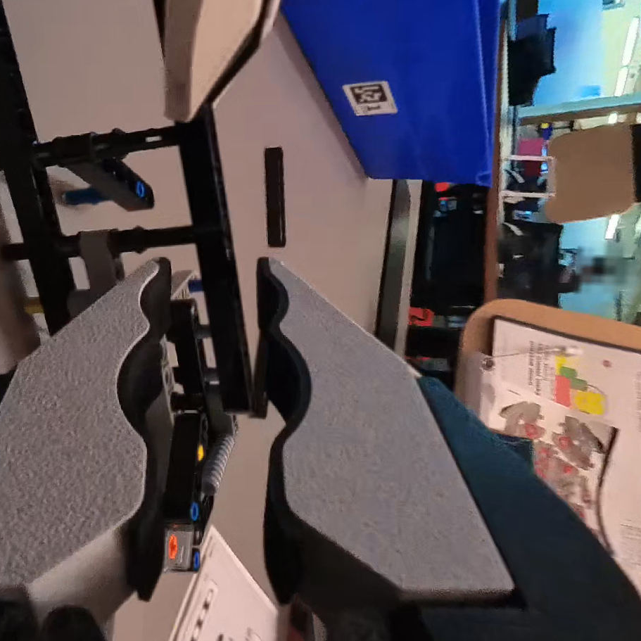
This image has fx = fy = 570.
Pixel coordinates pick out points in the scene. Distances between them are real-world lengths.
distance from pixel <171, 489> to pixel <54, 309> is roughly 5.9 centimeters
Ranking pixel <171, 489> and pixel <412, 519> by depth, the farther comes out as pixel <171, 489>.
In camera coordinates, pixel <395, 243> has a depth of 68.1 centimeters.
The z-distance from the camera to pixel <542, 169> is 242.1 centimeters.
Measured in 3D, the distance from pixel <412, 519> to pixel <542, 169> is 255.6 centimeters.
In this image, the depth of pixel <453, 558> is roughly 7.1 centimeters.
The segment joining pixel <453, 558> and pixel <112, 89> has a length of 18.0 centimeters.
